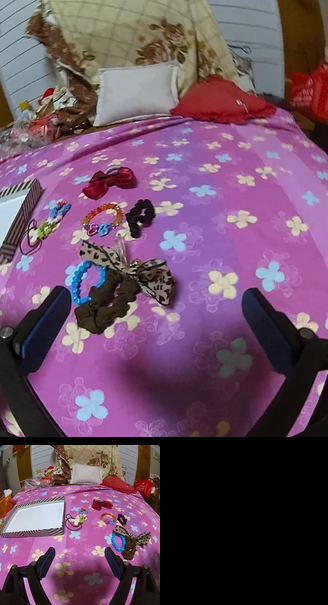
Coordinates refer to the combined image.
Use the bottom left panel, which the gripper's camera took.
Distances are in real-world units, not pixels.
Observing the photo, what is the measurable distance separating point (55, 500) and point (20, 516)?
21.6 cm

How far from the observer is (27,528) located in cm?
25.6

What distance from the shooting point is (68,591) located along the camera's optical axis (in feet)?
0.397

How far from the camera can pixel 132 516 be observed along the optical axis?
0.326 m

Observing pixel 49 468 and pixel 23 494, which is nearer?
pixel 23 494

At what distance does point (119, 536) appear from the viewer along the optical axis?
23.5cm

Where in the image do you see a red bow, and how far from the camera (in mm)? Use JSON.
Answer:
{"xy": [101, 504], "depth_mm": 363}

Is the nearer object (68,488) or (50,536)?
(50,536)

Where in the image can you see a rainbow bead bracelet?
(108, 518)

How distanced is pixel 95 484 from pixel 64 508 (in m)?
0.668

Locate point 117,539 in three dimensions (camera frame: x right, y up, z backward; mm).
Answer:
(126, -49, -227)

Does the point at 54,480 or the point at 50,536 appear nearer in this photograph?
the point at 50,536

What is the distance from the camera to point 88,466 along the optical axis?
809 millimetres

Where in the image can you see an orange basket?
(0,508)

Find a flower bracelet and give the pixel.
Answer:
(83,515)

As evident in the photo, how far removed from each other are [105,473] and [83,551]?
108.5cm

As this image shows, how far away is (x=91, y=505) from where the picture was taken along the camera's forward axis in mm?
357

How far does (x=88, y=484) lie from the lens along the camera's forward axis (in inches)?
32.10

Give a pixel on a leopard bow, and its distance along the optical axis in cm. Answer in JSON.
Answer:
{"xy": [144, 538], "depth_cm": 18.7}

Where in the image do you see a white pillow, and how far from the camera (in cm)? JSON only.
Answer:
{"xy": [87, 474], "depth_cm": 78.9}

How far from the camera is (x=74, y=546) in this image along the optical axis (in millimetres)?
211

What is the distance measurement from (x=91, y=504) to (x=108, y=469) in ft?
2.778

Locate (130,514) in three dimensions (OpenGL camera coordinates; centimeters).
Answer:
(27.0, 5.8, -33.8)
